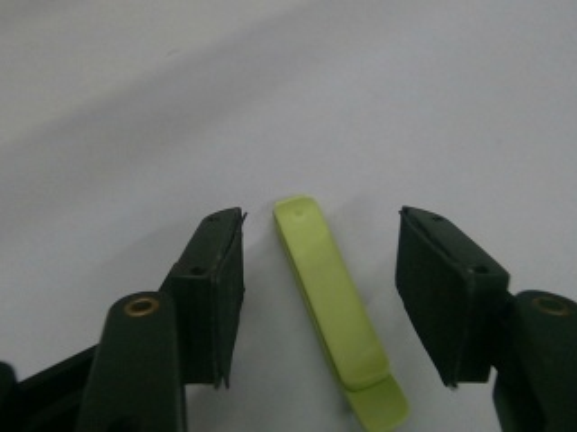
- Find the depth of the spot at column 96, row 296. [centimetres] Number only.
= 11.2
- Find the depth of the spot at column 339, row 132. [centimetres] Number only.
= 14.4
- Find the depth of the small lime-green clip at column 332, row 301. [centimetres] Number only.
= 10.6
- Find the depth of the spot at column 491, row 53. [centimetres] Number only.
= 16.9
- Find the depth of the spot at column 568, row 132. [centimetres] Number only.
= 15.2
- Find the depth of the spot at column 283, row 35. [centimetres] Number only.
= 16.4
